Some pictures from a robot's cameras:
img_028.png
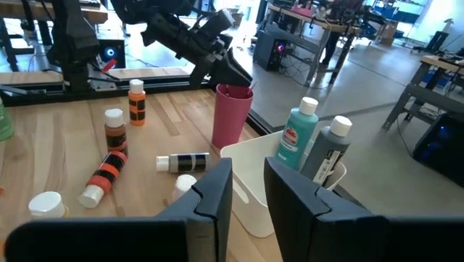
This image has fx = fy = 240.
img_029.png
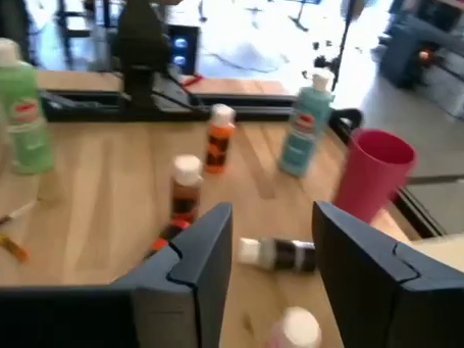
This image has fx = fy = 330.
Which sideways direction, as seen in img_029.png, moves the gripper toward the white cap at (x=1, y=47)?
left
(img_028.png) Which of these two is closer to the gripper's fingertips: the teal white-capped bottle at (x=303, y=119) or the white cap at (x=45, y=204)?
the white cap
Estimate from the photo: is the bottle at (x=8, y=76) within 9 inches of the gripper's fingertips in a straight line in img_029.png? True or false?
false
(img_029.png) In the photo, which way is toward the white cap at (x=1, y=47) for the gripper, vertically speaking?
up
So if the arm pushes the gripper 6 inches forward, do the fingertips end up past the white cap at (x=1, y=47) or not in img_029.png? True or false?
false
